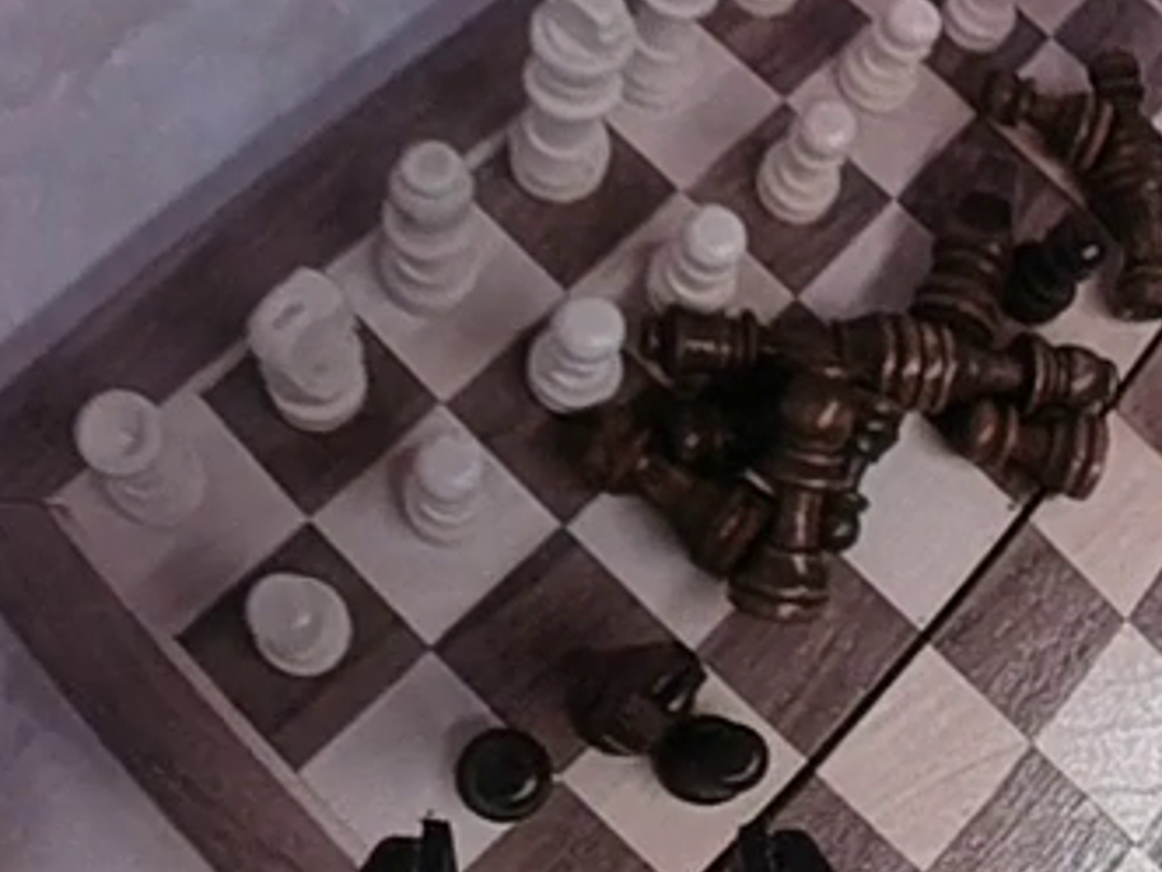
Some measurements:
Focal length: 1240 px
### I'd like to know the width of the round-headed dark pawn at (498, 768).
0.6 inches

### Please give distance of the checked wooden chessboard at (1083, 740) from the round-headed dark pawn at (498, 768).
4.1 inches

